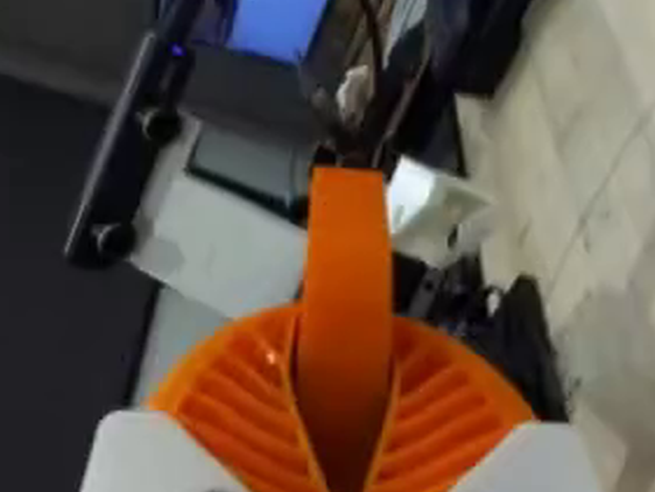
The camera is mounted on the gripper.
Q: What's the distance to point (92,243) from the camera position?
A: About 0.438 m.
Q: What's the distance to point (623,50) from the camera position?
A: About 0.604 m.
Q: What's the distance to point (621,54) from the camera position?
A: About 0.606 m.
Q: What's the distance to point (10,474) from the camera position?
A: About 2.469 m.
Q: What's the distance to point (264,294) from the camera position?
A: About 0.419 m.
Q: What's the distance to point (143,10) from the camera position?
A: About 3.319 m.
